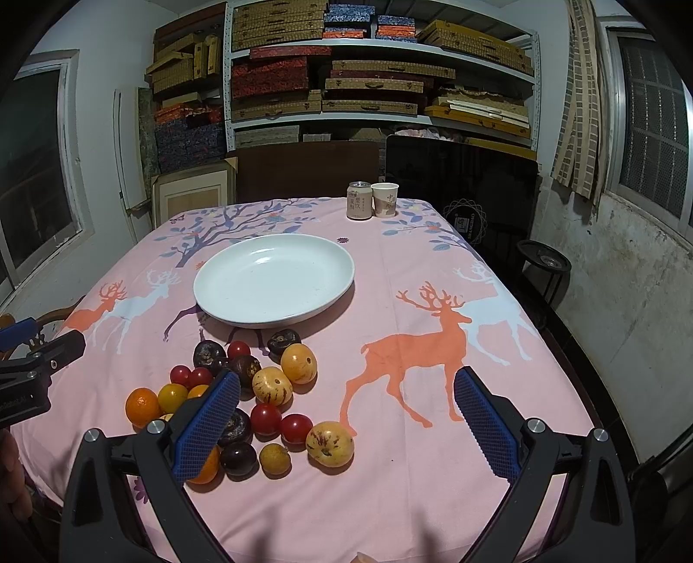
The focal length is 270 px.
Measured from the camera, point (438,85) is 122 centimeters away.
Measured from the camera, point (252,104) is 116 centimeters away.
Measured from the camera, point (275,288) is 41 centimeters away.
